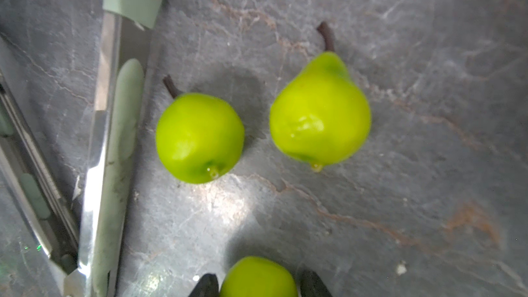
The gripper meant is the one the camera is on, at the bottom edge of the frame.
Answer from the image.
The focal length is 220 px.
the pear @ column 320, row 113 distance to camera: 0.060 m
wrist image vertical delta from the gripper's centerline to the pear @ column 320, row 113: 0.072 m up
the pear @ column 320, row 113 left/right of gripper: right
